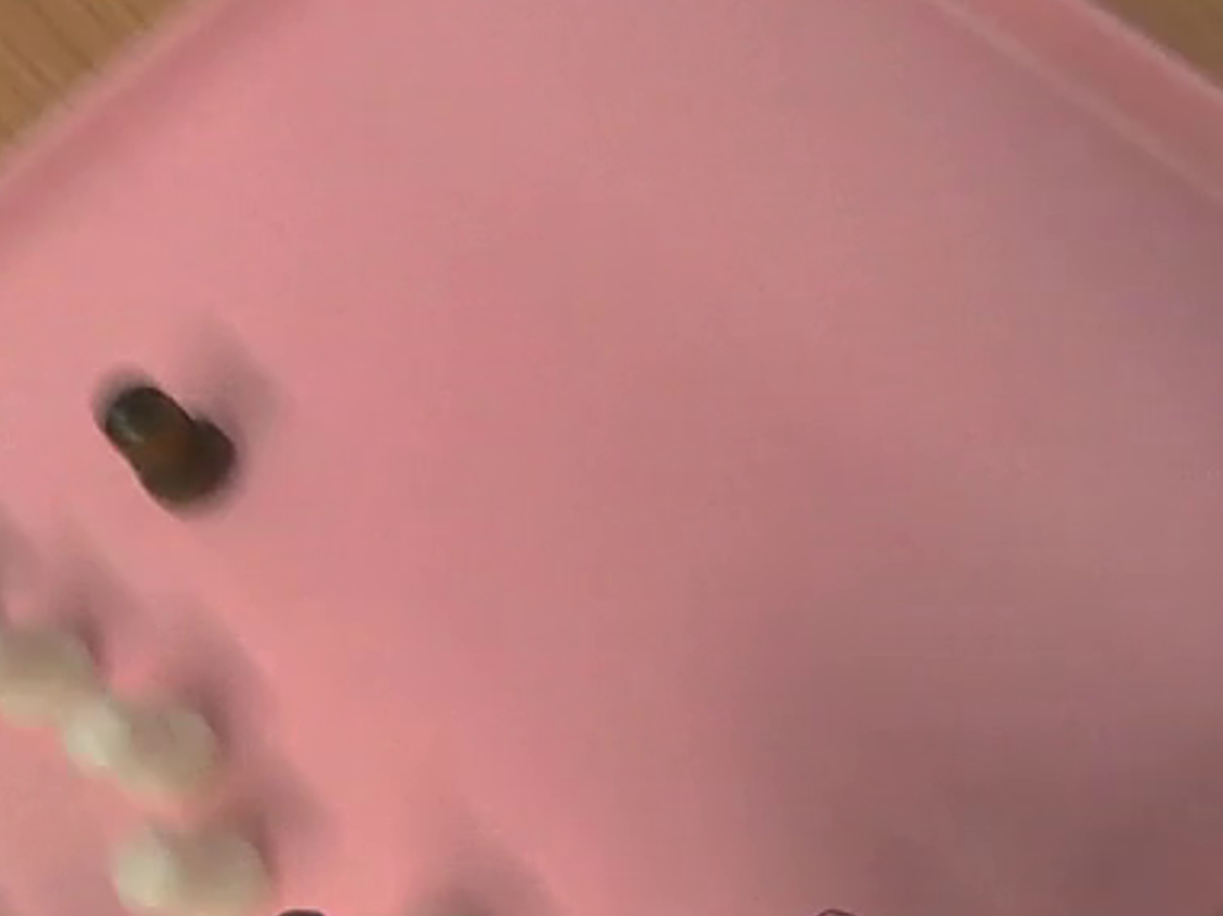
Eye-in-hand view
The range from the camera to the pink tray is 20cm.
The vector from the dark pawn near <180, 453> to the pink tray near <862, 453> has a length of 11cm.
